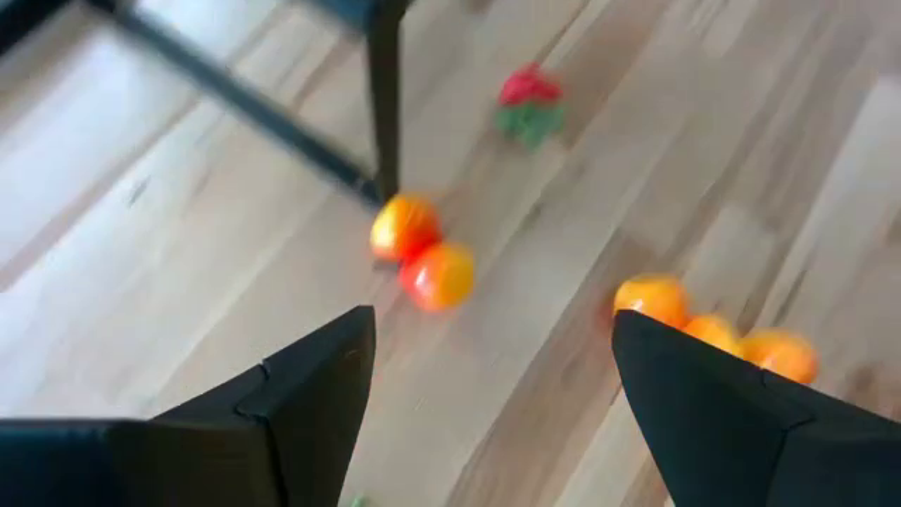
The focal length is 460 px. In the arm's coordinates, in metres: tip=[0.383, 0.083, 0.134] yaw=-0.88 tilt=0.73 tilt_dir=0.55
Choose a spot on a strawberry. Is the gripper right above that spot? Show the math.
Strawberry: pixel (531, 109)
Going straight down, the gripper lands at: (444, 386)
Gap right in the picture ≈ 0.041 m
Gap up in the picture ≈ 0.135 m
Picture right, in the arm's axes = (cos(yaw), sin(yaw)) = (cos(-0.88), sin(-0.88)) = (0.637, -0.771)
Picture up, in the arm's axes = (-sin(yaw), cos(yaw)) = (0.771, 0.637)
Move = gap right · picture right + gap up · picture up = 0.041 · (0.637, -0.771) + 0.135 · (0.771, 0.637) = (0.130, 0.054) m
Goal = tip + move = (0.383, 0.083) + (0.130, 0.054) = (0.513, 0.137) m
Length of the move = √(0.130² + 0.054²) = 0.141 m
Lined up (within 0.02 m)? 0.141 ≥ 0.02, so no
